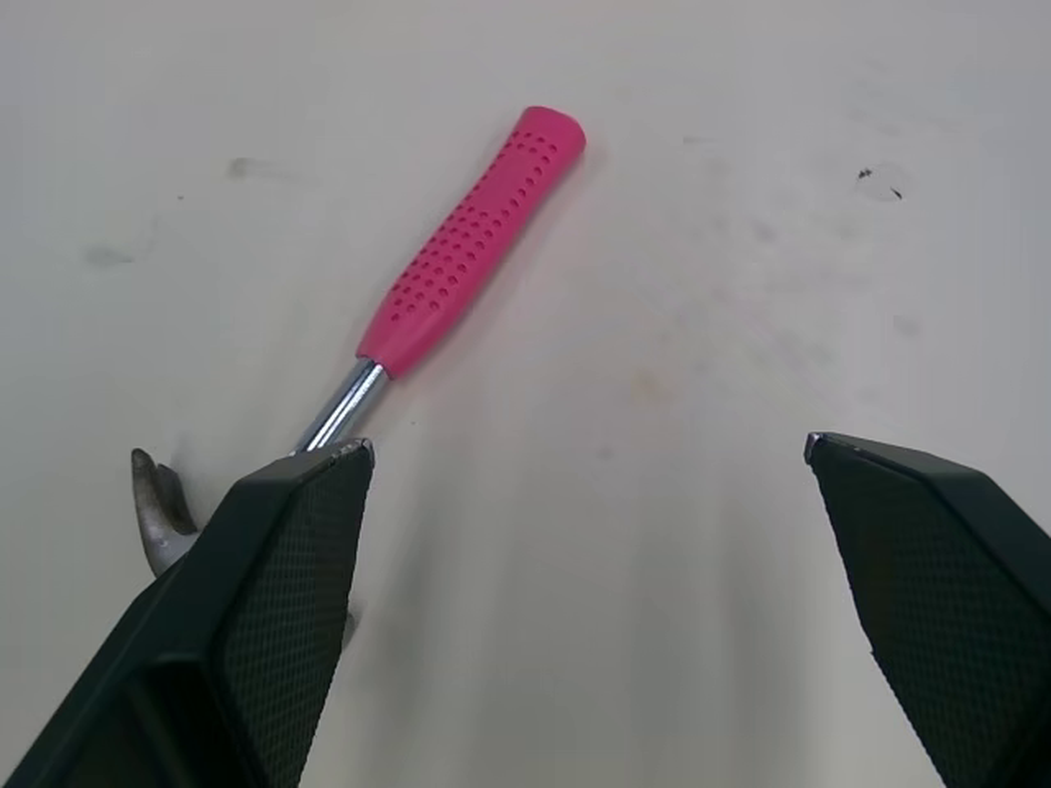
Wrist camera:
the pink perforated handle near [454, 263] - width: 2.0 cm
